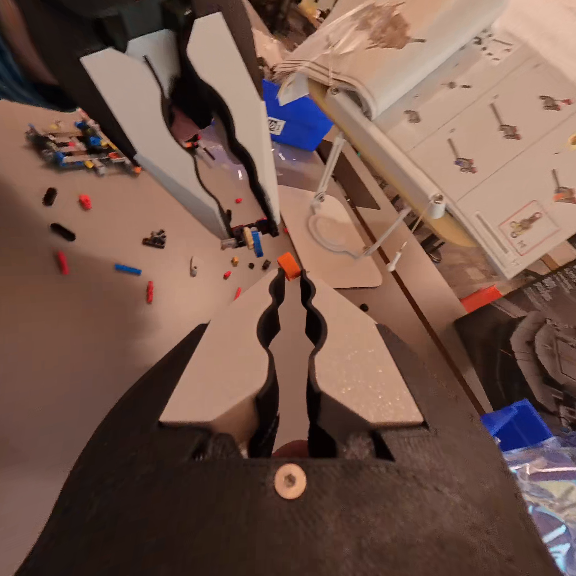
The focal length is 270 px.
So which is further, the point at (234, 543) or the point at (49, 366)?
Answer: the point at (49, 366)
Estimate the real-world distance between the point at (234, 543) and the point at (297, 173).
Answer: 59.1 cm
Compute the depth of the point at (565, 62) in camera coordinates.
Answer: 31.0 cm
At what distance from the camera does the point at (297, 173) appear?
Answer: 56.2 cm
Judge whether the point at (420, 408) lies more than 3.8 cm away from the camera.
Answer: yes
From where this photo was taken, how far away is the point at (72, 326)?
Answer: 23.2 cm
How far is the point at (27, 550) away from the point at (72, 326)?
Answer: 14.8 cm
Say the depth of the point at (27, 550).
Answer: 15.5 cm
